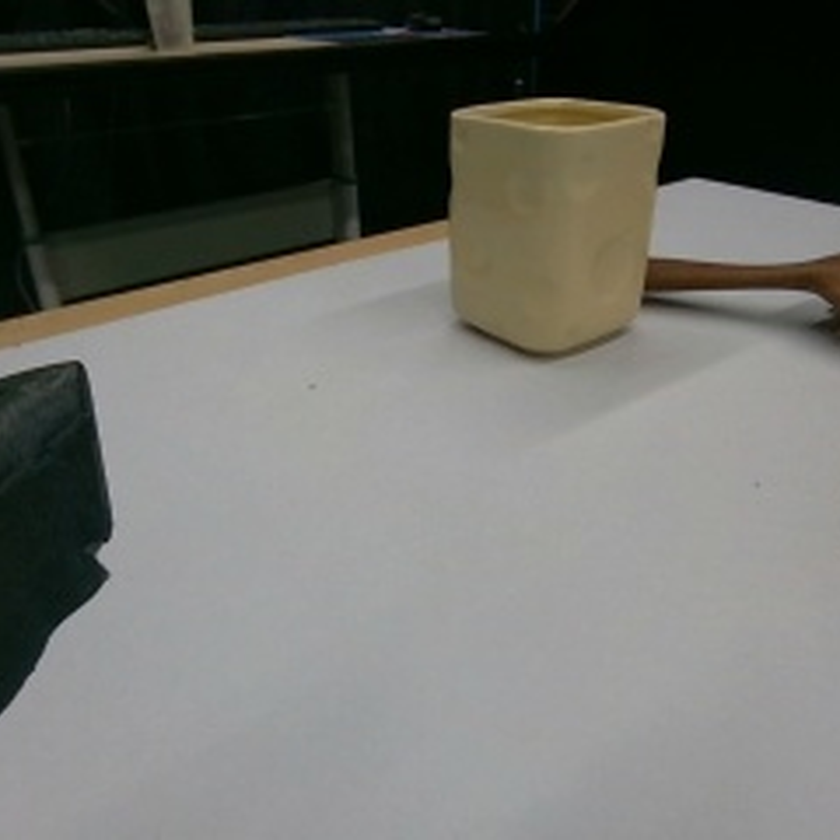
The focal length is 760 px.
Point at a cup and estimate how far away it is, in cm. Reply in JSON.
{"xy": [554, 155], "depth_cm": 32.6}
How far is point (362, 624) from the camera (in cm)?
22.5
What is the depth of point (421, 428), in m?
0.325
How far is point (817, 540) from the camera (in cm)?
25.7
